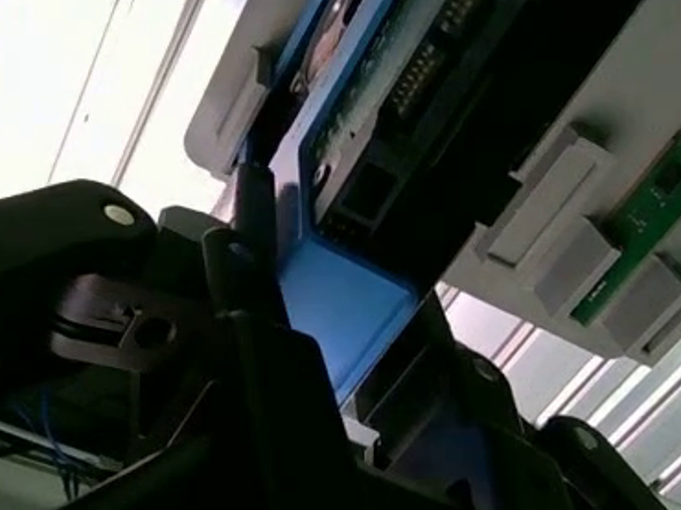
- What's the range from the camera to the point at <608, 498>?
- It's about 11.1 cm away.
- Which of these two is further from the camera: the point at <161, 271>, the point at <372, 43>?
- the point at <372, 43>
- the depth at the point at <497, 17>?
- Roughly 10.1 cm.
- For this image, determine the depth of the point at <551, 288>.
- Approximately 28.6 cm.
